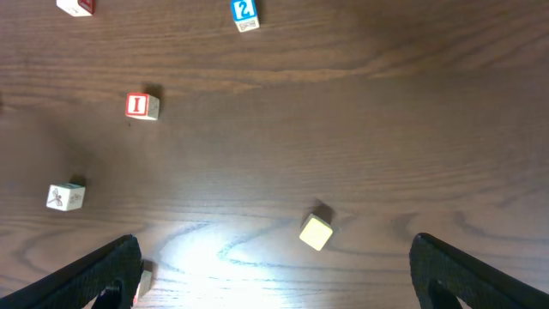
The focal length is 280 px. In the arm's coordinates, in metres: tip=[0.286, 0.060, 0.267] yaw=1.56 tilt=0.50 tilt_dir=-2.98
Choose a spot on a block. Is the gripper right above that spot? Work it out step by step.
Block: at (317, 231)
Where the gripper would land: (291, 192)
Gap right in the picture ~ 0.031 m
Gap up in the picture ~ -0.044 m
Picture right, in the arm's axes = (cos(yaw), sin(yaw)) = (cos(1.56), sin(1.56)) = (0.011, 1.000)
Picture up, in the arm's axes = (-sin(yaw), cos(yaw)) = (-1.000, 0.011)
Move = gap right * picture right + gap up * picture up = 0.031 * (0.011, 1.000) + (-0.044) * (-1.000, 0.011) = (0.044, 0.031) m
Goal = tip + move = (0.286, 0.060) + (0.044, 0.031) = (0.330, 0.091) m
Distance to move = sqrt(0.044**2 + 0.031**2) = 0.054 m
Lined up (within 0.02 m)? 0.054 >= 0.02, so no
